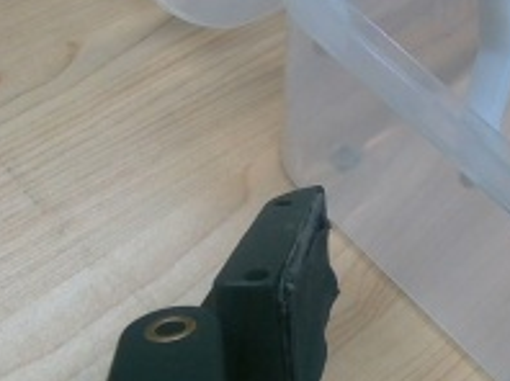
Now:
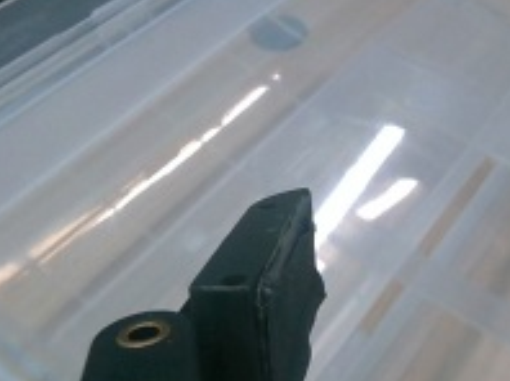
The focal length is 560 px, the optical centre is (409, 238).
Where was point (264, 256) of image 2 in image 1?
on the gripper
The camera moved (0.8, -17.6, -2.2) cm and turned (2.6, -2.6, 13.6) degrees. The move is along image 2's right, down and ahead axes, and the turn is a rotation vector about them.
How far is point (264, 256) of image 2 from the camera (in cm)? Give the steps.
Match in image 1: it moves with the camera, so can't triangulate
Depth by eye ~ 8.5 cm
